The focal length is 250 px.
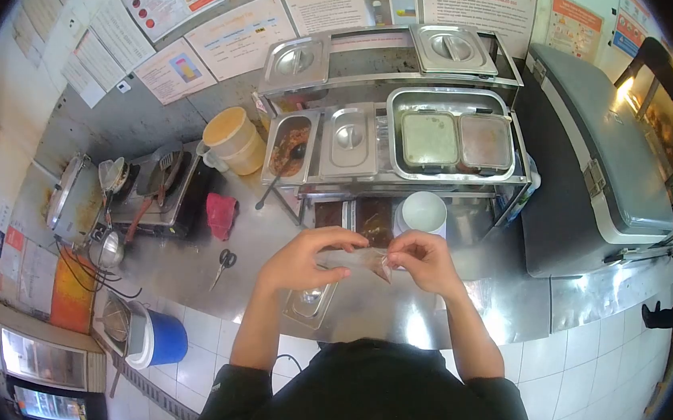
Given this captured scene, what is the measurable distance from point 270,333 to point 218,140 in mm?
588

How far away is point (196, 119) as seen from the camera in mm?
794

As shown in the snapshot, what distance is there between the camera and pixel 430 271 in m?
0.31

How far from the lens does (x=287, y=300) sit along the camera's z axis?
1.979ft

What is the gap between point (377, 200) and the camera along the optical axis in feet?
2.13

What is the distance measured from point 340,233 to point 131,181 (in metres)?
1.24

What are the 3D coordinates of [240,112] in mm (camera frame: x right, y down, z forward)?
(-298, -308, 686)

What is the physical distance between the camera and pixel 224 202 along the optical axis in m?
0.78

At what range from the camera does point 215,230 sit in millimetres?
729

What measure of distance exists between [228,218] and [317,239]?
548 mm

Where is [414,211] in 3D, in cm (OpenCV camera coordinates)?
(18.7, 0.3, 56.9)

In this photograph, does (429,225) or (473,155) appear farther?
(429,225)

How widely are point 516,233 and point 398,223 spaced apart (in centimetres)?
34.6

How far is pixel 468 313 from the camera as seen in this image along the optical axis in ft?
1.01

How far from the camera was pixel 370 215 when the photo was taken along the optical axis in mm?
638

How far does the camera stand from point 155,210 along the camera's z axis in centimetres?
74.1

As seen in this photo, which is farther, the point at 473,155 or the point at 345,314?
the point at 345,314

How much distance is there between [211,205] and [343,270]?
0.64 metres

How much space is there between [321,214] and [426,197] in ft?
0.94

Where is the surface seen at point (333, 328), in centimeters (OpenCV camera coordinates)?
(-0.7, 30.6, 58.5)
